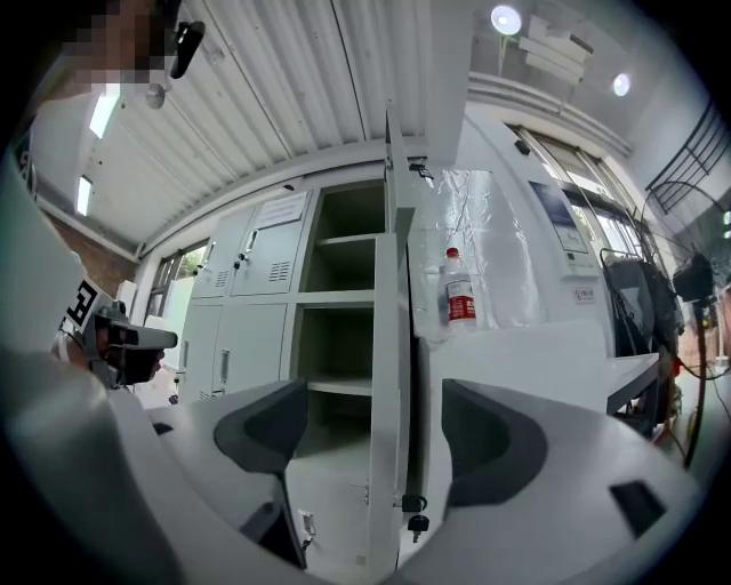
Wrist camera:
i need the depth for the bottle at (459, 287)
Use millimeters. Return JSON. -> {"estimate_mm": 381}
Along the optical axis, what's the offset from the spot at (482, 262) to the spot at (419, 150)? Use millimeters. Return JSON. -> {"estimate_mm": 649}
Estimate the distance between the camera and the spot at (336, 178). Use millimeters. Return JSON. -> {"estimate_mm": 1284}
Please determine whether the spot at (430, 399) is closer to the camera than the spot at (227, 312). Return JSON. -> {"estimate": true}
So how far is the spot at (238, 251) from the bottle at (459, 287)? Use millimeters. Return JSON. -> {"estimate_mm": 762}
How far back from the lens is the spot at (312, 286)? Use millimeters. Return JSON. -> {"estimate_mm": 528}
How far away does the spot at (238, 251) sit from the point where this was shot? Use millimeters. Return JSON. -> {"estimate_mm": 566}
